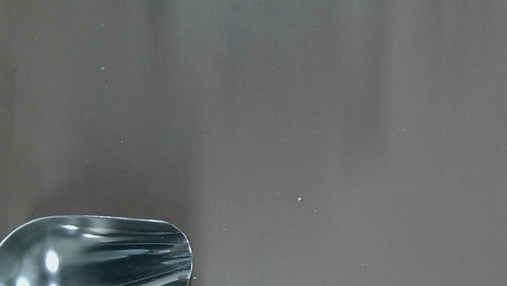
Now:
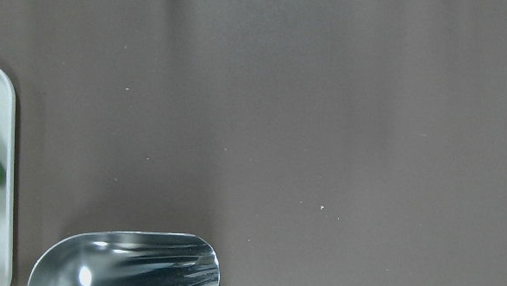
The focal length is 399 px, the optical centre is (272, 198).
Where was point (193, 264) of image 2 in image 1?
[167, 252]
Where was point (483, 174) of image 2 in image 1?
[460, 173]
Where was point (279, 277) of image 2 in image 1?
[254, 268]
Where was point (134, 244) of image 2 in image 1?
[106, 230]
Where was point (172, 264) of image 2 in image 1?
[144, 251]
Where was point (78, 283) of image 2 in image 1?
[45, 268]
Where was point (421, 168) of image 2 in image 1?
[400, 163]
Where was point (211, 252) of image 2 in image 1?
[185, 240]
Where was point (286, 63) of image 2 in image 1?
[269, 50]
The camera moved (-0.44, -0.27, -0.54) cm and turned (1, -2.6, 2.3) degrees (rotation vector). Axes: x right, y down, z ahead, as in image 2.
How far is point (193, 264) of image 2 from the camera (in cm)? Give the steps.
Same point in image 1: (167, 252)
Lens distortion: small
Without the rotation = (167, 252) rotated by (-1, 2.6, -2.3) degrees = (188, 262)
Shift in x = 188 - 193 = -5 px, too small to triangulate
Depth by eye ≈ 35.0 cm
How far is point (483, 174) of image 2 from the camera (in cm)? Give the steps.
Same point in image 1: (460, 173)
Lens distortion: small
Without the rotation = (460, 173) rotated by (-1, 2.6, -2.3) degrees = (481, 171)
Shift in y = 171 - 174 = -3 px, too small to triangulate
Depth by eye ≈ 35.4 cm
